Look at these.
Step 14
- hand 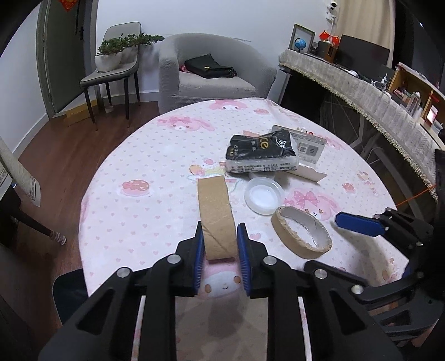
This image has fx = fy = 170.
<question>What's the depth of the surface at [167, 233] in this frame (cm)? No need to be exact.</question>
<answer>It's 13 cm away.</answer>
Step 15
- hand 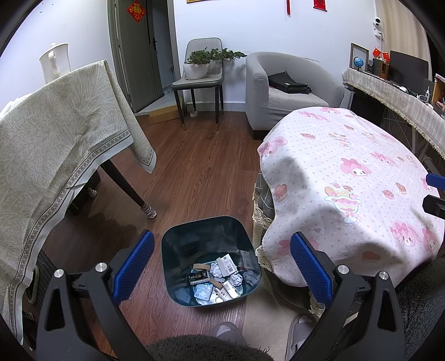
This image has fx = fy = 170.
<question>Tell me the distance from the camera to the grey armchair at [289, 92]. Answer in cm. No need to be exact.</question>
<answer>Approximately 106 cm.</answer>
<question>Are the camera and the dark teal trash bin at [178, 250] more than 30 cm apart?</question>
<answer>yes</answer>
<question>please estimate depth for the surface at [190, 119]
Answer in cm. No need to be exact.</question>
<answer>160 cm.</answer>
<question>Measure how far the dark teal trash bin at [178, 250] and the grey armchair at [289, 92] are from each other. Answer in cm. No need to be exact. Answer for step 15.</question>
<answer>The distance is about 123 cm.</answer>
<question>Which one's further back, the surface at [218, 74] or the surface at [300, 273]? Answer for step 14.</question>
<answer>The surface at [218, 74] is more distant.</answer>
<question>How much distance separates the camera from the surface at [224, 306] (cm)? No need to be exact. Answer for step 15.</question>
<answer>I'd estimate 50 cm.</answer>
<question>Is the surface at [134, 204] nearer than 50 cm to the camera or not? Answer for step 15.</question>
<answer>no</answer>
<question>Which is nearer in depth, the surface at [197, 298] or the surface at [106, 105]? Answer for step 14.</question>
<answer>Looks like the surface at [197, 298].</answer>
